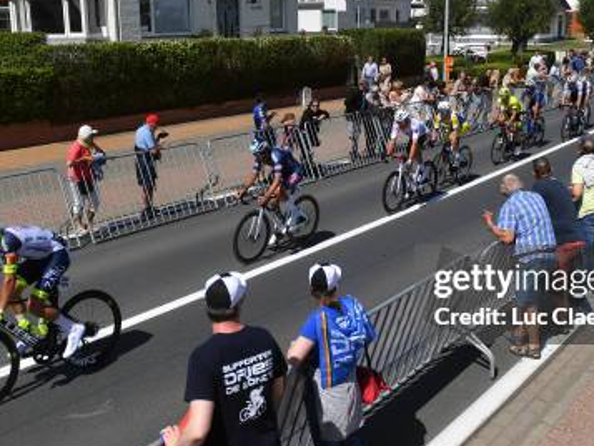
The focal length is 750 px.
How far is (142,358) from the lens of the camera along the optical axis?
7521mm

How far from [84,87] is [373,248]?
13.7 m

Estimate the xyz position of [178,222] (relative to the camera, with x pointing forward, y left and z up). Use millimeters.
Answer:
(12956, 2021, 21)

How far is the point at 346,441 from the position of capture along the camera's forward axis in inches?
193

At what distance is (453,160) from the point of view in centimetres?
1522

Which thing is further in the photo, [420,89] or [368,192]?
[420,89]

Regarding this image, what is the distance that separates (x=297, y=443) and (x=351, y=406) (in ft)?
1.93

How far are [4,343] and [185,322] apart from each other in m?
2.10

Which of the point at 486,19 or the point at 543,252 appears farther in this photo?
the point at 486,19

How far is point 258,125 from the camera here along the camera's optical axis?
559 inches

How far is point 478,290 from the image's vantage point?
7.07 metres

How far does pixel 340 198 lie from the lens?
14.2 meters

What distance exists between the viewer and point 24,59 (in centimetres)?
2107

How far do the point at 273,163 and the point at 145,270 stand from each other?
2260 millimetres

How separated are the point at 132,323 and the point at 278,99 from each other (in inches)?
846

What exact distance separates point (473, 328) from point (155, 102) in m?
18.5

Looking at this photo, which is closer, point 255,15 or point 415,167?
point 415,167

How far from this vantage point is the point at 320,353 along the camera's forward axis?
4.67 m

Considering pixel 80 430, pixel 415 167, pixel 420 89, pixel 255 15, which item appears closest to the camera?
pixel 80 430

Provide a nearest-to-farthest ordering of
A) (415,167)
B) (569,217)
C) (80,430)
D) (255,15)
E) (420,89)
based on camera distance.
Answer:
(80,430) < (569,217) < (415,167) < (420,89) < (255,15)

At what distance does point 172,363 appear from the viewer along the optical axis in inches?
291

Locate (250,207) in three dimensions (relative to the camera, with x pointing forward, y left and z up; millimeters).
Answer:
(13863, 855, 297)

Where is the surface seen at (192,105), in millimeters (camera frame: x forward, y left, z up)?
(25252, 3531, 3962)
